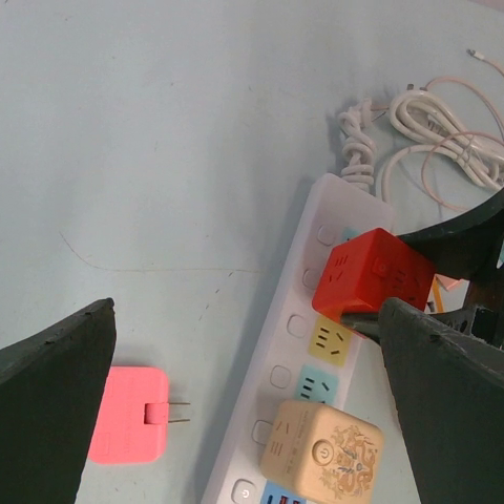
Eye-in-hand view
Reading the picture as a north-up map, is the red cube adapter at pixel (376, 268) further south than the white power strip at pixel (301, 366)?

no

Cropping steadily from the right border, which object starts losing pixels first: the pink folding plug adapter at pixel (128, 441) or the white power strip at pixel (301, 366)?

the white power strip

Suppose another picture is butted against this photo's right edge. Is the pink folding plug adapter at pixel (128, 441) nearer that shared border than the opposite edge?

no

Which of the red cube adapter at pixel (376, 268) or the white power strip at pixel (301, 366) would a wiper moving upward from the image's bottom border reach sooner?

the white power strip

